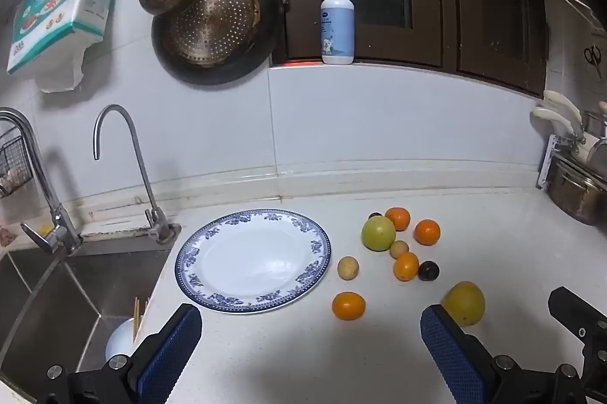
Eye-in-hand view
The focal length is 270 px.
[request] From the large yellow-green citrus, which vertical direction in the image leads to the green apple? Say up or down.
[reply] Up.
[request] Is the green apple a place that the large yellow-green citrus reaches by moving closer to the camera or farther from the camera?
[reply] Farther.
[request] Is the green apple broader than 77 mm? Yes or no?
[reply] No.
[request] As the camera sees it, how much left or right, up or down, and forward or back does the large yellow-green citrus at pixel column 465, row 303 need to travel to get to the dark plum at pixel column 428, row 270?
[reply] 14 mm to the left, 25 mm up, 71 mm forward.
